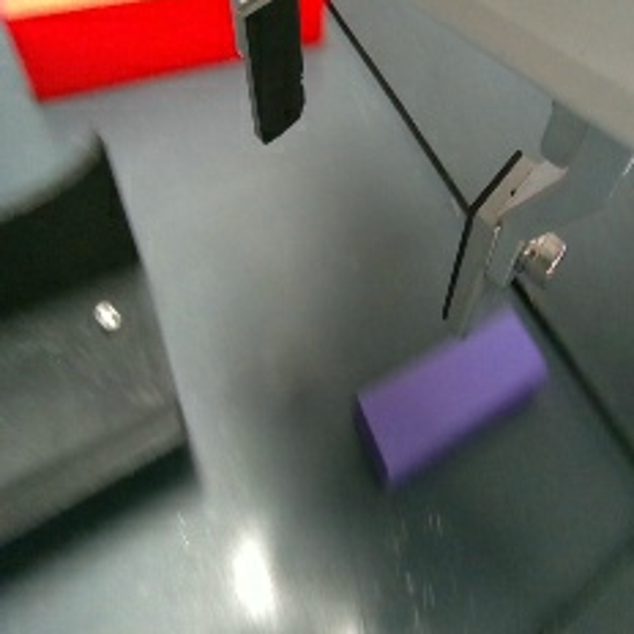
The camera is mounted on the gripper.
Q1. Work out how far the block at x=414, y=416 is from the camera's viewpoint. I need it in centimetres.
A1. 20.5 cm

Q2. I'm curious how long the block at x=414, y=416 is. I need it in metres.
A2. 0.101 m

